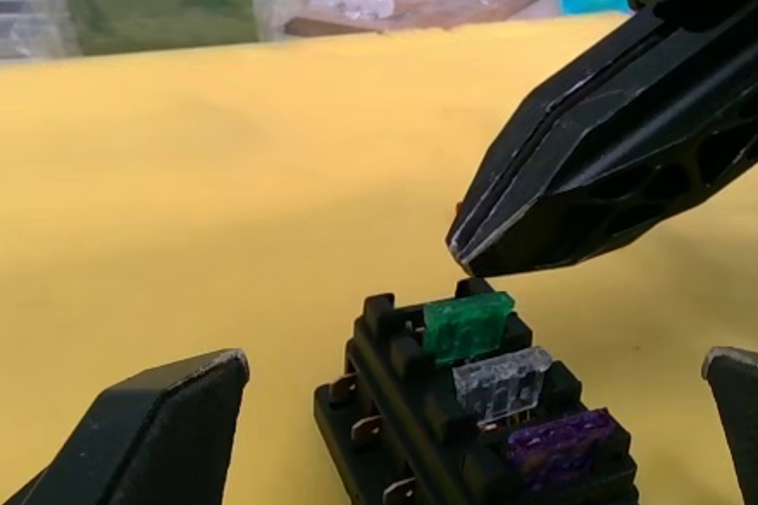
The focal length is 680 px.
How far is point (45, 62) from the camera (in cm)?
36.5
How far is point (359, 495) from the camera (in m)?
0.13
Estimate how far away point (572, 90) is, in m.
0.12
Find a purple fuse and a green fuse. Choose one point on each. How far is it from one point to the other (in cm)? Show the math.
Purple fuse: pixel (550, 452), depth ≈ 10.9 cm
Green fuse: pixel (462, 326), depth ≈ 12.8 cm
Offset in the image plane ≈ 2.4 cm
Depth offset = 12.8 − 10.9 = 1.9 cm
Distance = √(offset in the image plane² + depth offset²) = √(2.4² + 1.9²) = 3.1 cm
